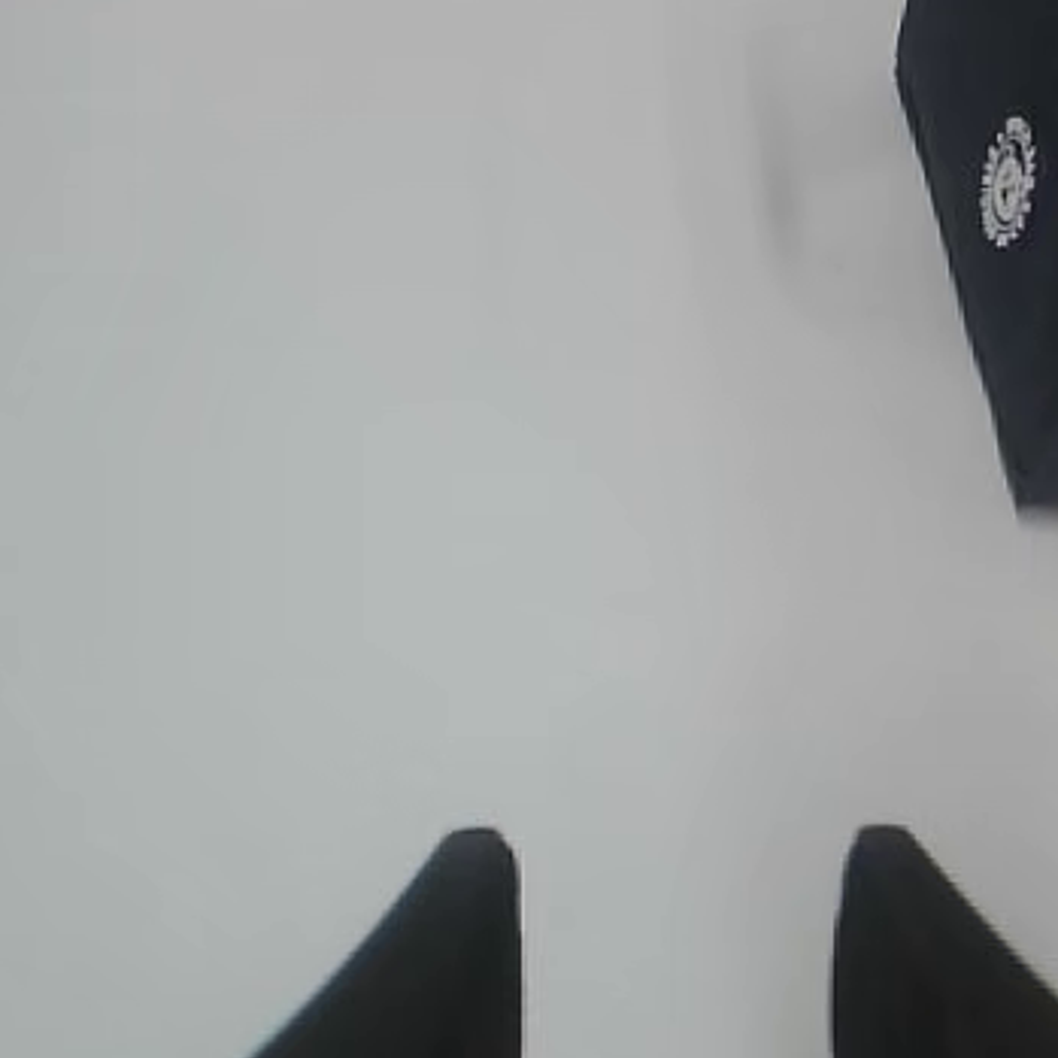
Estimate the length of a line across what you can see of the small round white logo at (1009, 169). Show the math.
True span ≈ 2.9 cm
Edge pixels: (1000, 247), (1016, 117)
Apparent span = sqrt((1016 - 1000)^2 + (247 - 117)^2) = 131 px
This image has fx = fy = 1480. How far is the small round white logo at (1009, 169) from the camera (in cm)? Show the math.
Depth = focal length * true span / apparent span = 1480 * 2.9 / 131 = 32.8 cm
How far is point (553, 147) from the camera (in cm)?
46.5
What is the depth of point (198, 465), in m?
0.393
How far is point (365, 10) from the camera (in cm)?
52.1
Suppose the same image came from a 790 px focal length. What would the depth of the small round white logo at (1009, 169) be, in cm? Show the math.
Depth = focal length * true span / apparent span = 790 * 2.9 / 131 = 17.5 cm
